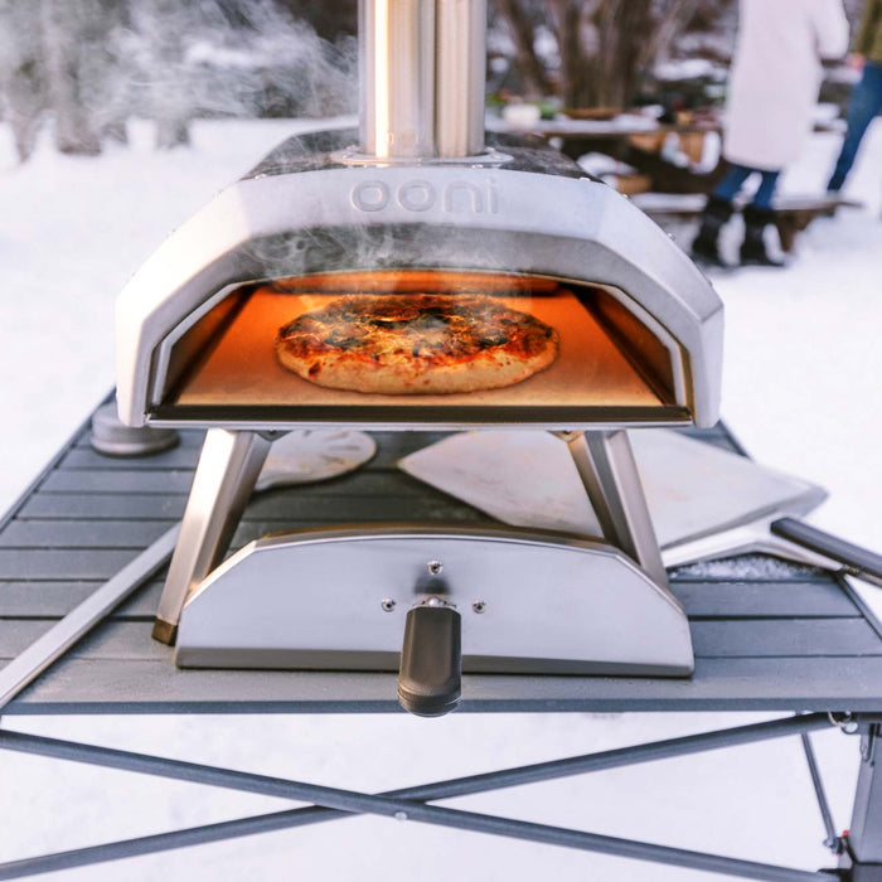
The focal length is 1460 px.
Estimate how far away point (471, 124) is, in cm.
108.4
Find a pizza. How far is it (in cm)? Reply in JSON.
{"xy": [415, 344], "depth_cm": 109.7}
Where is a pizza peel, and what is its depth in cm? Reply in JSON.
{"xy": [565, 504], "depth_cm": 129.4}
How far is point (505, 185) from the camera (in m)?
0.967
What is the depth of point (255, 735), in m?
1.446
